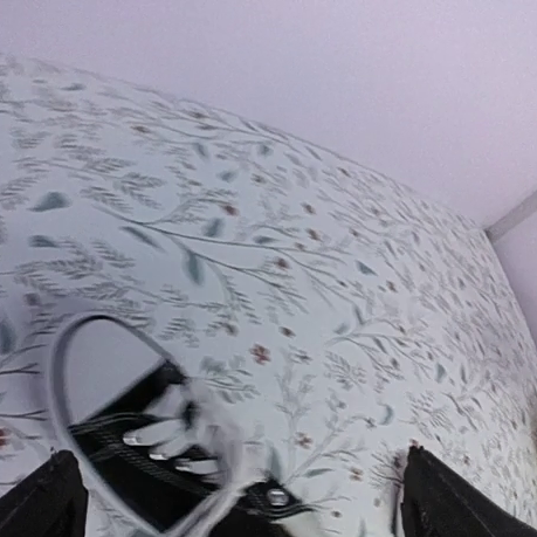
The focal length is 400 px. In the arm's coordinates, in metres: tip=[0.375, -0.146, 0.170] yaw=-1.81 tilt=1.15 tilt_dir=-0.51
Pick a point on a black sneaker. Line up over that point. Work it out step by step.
Black sneaker: pixel (147, 429)
Where the gripper would land: (116, 498)
Error right in the image ≈ 0.014 m
Error up in the image ≈ 0.044 m
Image right, in the arm's axes = (cos(yaw), sin(yaw)) = (cos(-1.81), sin(-1.81)) = (-0.237, -0.972)
Image up, in the arm's axes = (-sin(yaw), cos(yaw)) = (0.972, -0.237)
Move = error right * image right + error up * image up = 0.014 * (-0.237, -0.972) + 0.044 * (0.972, -0.237) = (0.039, -0.024) m
Target = tip + move = (0.375, -0.146) + (0.039, -0.024) = (0.414, -0.170) m
Length of the move = sqrt(0.039^2 + (-0.024)^2) = 0.046 m
Lined up before moving (within 0.02 m)? 0.046 >= 0.02, so no
